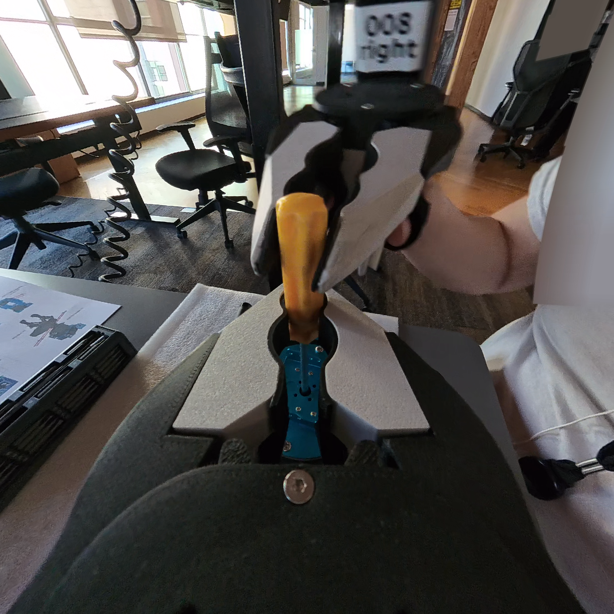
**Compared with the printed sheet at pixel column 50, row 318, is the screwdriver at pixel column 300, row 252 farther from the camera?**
Nope.

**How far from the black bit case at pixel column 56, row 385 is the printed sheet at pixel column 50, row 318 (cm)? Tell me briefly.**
approx 16 centimetres

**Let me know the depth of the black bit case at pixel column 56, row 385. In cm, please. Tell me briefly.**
Depth: 22 centimetres.

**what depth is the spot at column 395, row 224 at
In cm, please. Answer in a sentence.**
The depth is 10 centimetres.

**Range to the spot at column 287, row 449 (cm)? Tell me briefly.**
Close to 16 centimetres.

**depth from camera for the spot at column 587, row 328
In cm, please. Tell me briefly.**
Depth: 22 centimetres.

